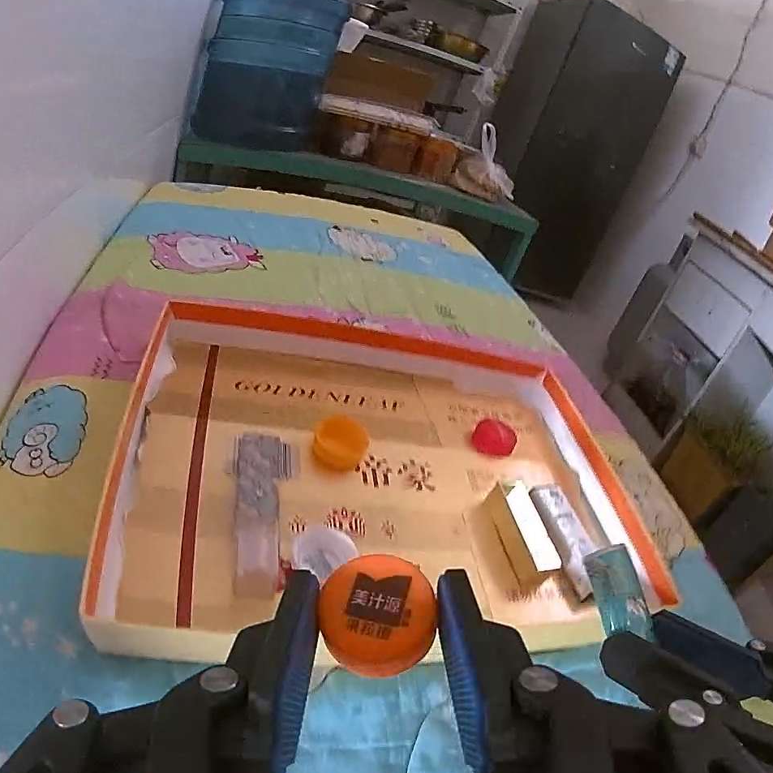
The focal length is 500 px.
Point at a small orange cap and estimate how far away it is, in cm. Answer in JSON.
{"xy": [338, 440], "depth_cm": 27.9}
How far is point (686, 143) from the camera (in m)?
1.611
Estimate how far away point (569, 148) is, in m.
1.685
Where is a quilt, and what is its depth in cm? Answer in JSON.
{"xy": [3, 618], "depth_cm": 15.7}
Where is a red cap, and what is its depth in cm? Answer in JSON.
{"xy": [492, 436], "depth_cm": 32.6}
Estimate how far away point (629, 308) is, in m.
1.727
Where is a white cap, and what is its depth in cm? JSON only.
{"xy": [323, 547], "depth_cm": 22.5}
